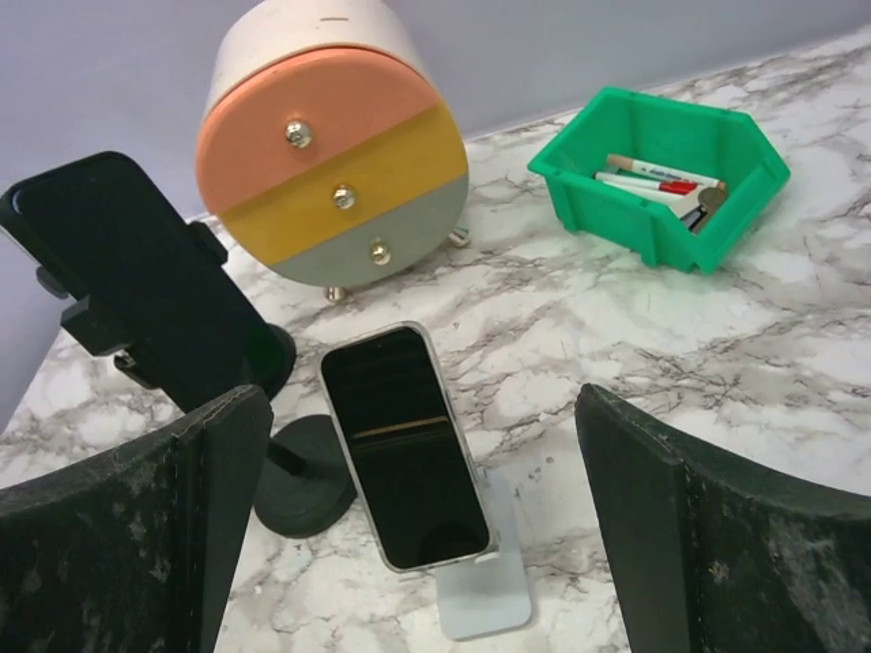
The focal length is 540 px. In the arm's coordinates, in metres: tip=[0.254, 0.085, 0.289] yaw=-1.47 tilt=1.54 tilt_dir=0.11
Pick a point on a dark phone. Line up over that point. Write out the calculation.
Dark phone: at (388, 400)
Going straight down, the gripper lands at: (584, 598)
Error right in the image ~ -0.079 m
Error up in the image ~ 0.091 m
Image right, in the arm's axes = (cos(yaw), sin(yaw)) = (cos(-1.47), sin(-1.47)) = (0.101, -0.995)
Image up, in the arm's axes = (-sin(yaw), cos(yaw)) = (0.995, 0.101)
Move = error right * image right + error up * image up = -0.079 * (0.101, -0.995) + 0.091 * (0.995, 0.101) = (0.083, 0.088) m
Goal = tip + move = (0.254, 0.085) + (0.083, 0.088) = (0.337, 0.173) m
Length of the move = sqrt(0.083**2 + 0.088**2) = 0.121 m
Lined up before moving (within 0.02 m)? 0.121 >= 0.02, so no
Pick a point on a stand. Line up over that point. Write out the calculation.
Stand: at (306, 490)
Going straight down, the gripper lands at: (584, 598)
Error right in the image ~ -0.217 m
Error up in the image ~ 0.099 m
Image right, in the arm's axes = (cos(yaw), sin(yaw)) = (cos(-1.47), sin(-1.47)) = (0.101, -0.995)
Image up, in the arm's axes = (-sin(yaw), cos(yaw)) = (0.995, 0.101)
Move = error right * image right + error up * image up = -0.217 * (0.101, -0.995) + 0.099 * (0.995, 0.101) = (0.077, 0.226) m
Goal = tip + move = (0.254, 0.085) + (0.077, 0.226) = (0.331, 0.311) m
Length of the move = sqrt(0.077**2 + 0.226**2) = 0.239 m
Lined up before moving (within 0.02 m)? 0.239 >= 0.02, so no
